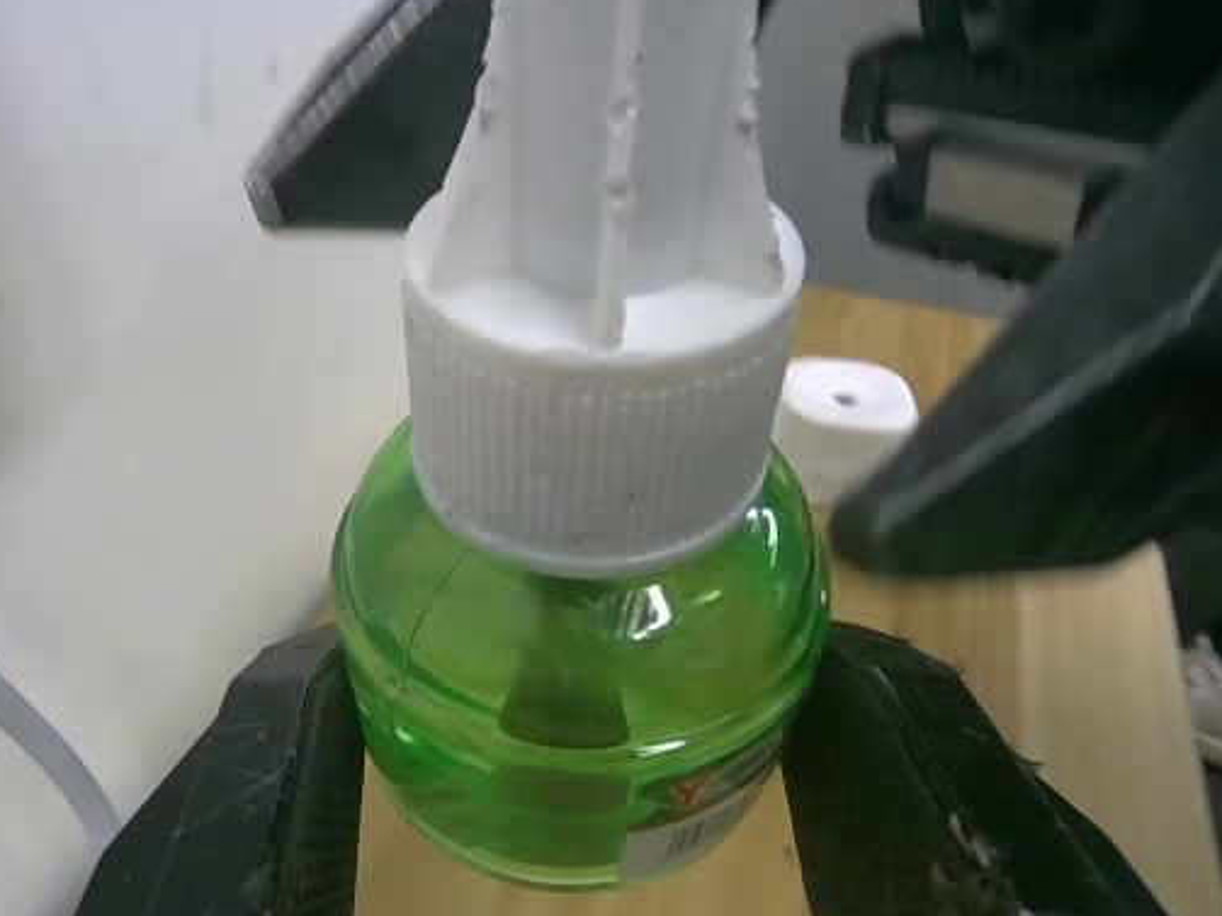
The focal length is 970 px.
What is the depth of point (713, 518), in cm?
6.3
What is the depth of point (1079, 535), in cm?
7.1
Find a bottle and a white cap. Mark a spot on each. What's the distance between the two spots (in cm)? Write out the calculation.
Bottle: at (584, 608), depth ≈ 6.6 cm
White cap: at (606, 268), depth ≈ 5.4 cm
Offset in the image plane ≈ 2.0 cm
Depth offset = 6.6 − 5.4 = 1.2 cm
Straight-line distance = √(offset in the image plane² + depth offset²) = √(2.0² + 1.2²) = 2.3 cm
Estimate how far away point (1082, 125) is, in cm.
10.4
